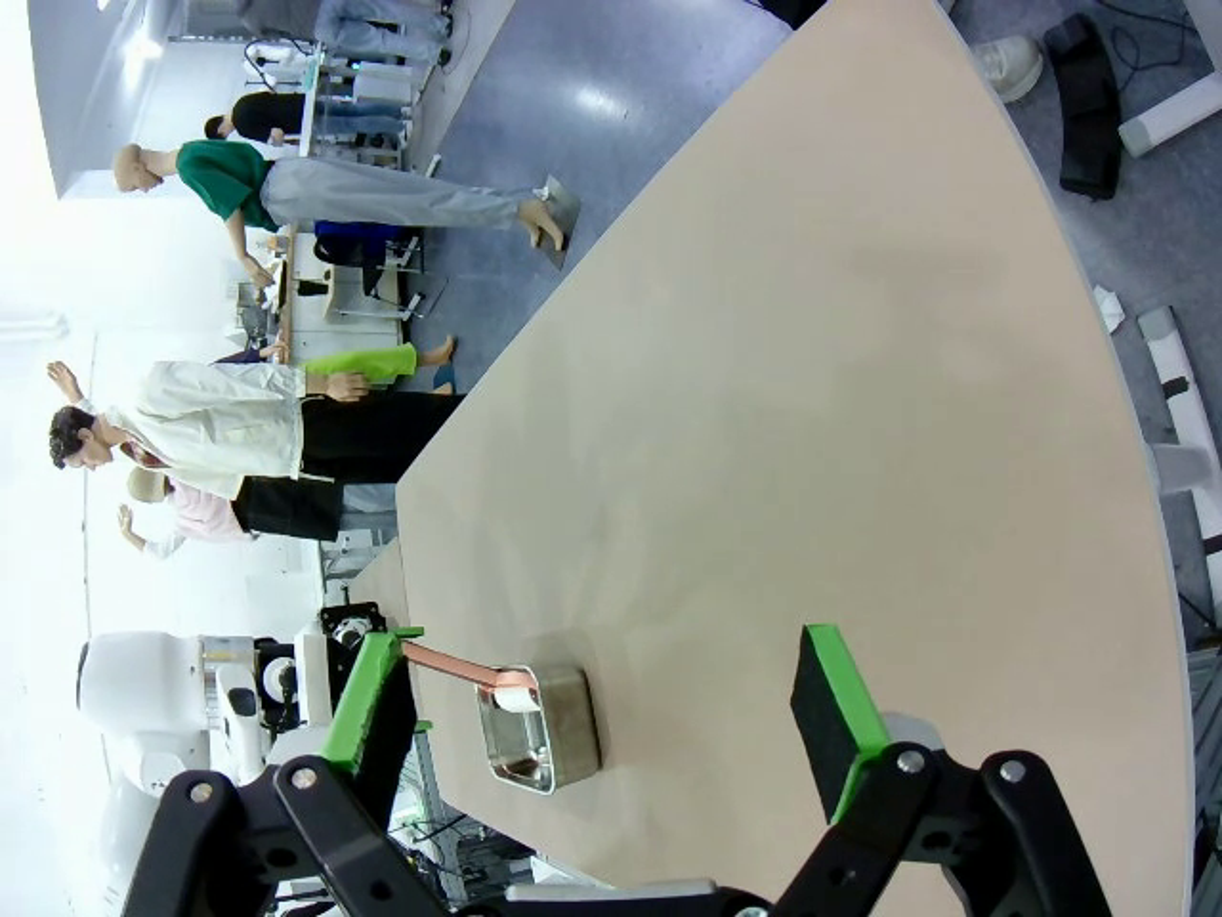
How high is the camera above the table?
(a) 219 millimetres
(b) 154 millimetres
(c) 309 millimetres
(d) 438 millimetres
c
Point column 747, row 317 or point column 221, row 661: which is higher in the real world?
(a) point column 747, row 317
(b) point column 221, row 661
b
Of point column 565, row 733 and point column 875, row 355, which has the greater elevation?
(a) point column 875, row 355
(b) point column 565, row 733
b
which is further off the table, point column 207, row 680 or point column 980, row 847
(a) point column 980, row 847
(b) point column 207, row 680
b
